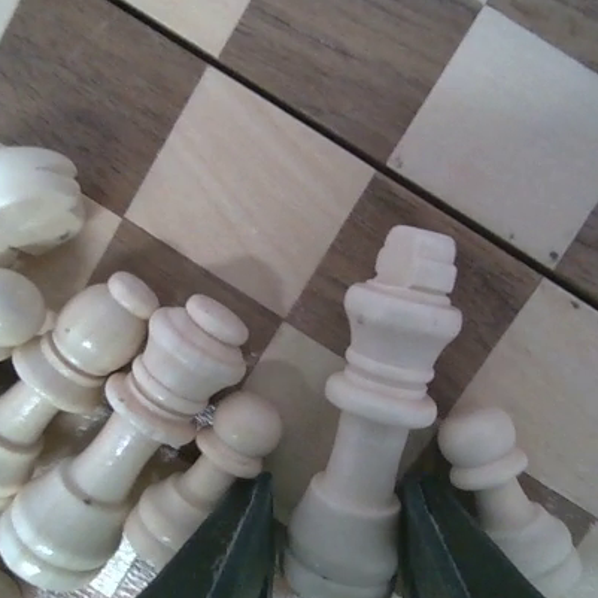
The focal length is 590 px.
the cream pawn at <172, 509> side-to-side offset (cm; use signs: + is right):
-2.5
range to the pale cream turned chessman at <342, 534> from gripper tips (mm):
11
